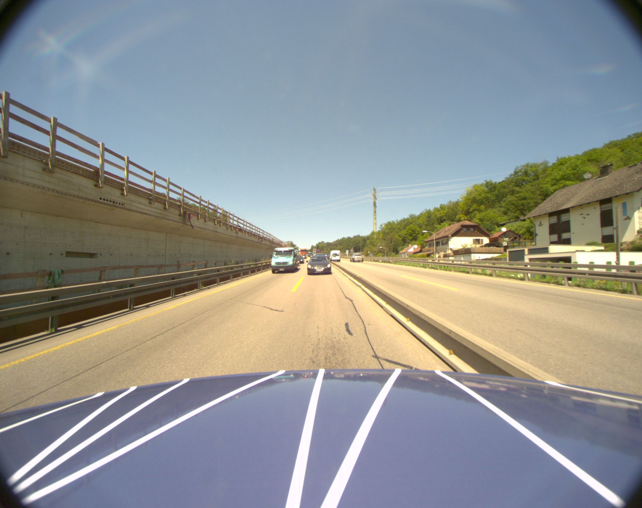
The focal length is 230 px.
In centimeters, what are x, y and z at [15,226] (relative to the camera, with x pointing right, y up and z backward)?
(-963, 94, -708)

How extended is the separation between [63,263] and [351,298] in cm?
1081

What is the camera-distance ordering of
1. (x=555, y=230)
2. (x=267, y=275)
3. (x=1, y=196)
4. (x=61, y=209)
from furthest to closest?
(x=555, y=230) → (x=267, y=275) → (x=61, y=209) → (x=1, y=196)

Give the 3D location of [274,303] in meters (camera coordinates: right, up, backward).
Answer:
(-1.64, -1.63, -7.77)

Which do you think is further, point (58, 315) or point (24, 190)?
point (24, 190)

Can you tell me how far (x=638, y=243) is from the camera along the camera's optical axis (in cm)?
2288

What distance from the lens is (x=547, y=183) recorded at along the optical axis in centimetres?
6604

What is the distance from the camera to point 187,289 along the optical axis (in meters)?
10.9

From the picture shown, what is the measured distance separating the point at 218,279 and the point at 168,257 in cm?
485

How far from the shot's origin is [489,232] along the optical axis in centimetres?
5077

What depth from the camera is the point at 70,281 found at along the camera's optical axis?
8.70m

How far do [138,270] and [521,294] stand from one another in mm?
15583

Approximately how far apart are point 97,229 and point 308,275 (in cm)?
1171

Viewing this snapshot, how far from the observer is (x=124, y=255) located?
11084mm

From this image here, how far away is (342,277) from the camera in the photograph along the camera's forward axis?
50.1ft

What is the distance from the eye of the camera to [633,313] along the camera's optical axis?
5.60 meters

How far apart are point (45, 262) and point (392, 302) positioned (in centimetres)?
1164

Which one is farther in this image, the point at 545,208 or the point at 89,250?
the point at 545,208

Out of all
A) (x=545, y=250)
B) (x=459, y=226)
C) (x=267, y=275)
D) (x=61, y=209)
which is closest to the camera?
(x=61, y=209)

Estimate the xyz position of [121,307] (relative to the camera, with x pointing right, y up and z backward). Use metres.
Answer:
(-6.54, -1.67, -7.35)

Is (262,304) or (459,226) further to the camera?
(459,226)

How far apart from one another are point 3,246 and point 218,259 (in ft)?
49.6

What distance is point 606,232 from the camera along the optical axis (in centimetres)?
2768
